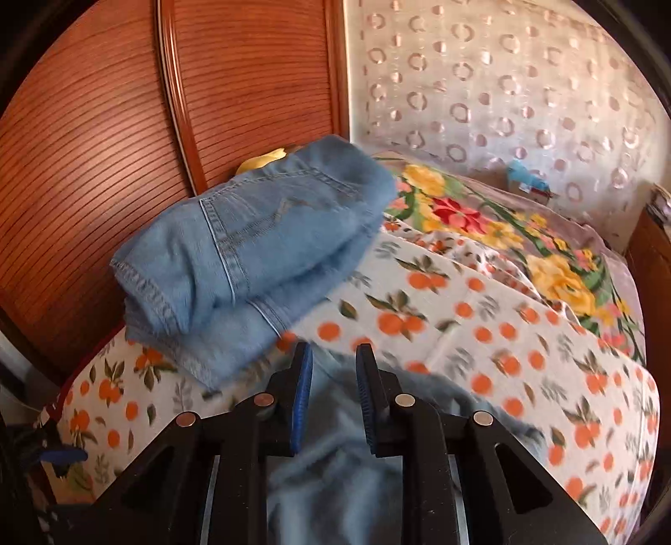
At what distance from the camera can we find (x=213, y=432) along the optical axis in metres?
0.064

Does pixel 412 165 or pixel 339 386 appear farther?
pixel 412 165

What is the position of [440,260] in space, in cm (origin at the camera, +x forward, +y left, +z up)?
(28.3, -12.5, 2.9)

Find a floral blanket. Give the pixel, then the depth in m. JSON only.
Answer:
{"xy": [503, 226], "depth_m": 0.773}

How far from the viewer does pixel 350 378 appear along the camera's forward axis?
18.4 cm

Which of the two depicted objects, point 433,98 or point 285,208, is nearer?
point 285,208

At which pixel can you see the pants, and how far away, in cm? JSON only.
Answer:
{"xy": [335, 461], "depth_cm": 13.8}

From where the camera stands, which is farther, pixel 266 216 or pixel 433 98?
pixel 433 98

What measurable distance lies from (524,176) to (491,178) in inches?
10.33

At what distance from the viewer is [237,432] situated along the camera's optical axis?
0.199 ft

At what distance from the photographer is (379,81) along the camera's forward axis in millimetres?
1459

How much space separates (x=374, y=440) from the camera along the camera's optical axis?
68mm

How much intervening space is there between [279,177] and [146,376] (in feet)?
0.774

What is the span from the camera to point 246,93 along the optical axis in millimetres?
604

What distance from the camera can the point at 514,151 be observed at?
1.249 m

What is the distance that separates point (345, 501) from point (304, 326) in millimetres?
150

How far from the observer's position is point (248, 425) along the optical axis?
0.208 ft

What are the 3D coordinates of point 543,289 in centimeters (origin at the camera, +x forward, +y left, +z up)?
(56.6, -60.2, -1.1)

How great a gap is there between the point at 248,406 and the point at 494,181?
77.30 inches
